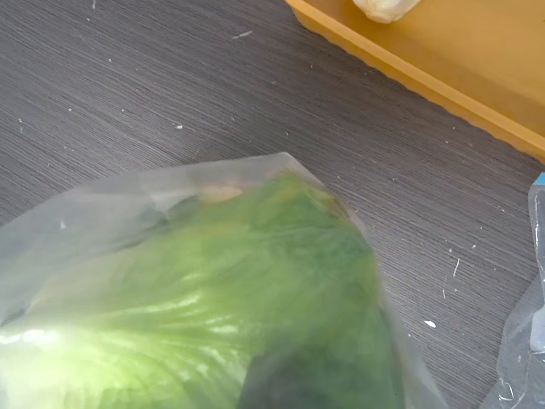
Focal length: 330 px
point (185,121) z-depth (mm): 363
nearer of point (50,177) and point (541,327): point (541,327)
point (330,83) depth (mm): 333
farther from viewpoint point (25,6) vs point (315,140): point (25,6)
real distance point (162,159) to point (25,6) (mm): 253
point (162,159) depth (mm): 370
